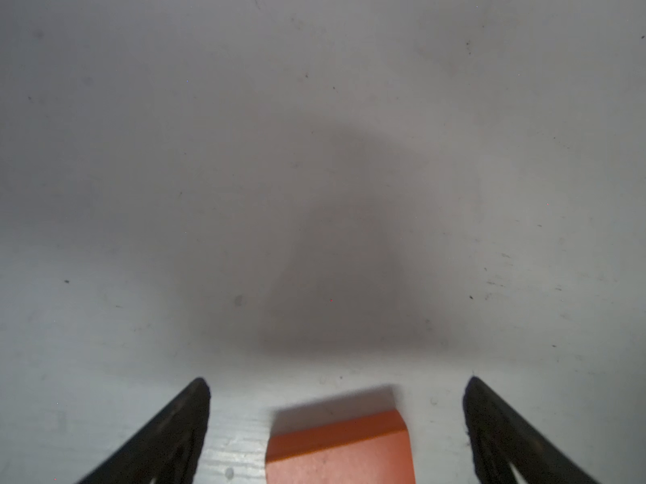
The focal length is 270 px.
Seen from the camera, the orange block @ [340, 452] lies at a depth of 4.4in.
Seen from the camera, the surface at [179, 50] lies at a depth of 5.1in.
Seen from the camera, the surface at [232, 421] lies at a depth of 4.8in.
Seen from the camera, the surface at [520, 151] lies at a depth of 5.5in.
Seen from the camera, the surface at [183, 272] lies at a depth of 4.9in.
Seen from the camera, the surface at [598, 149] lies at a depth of 5.6in.
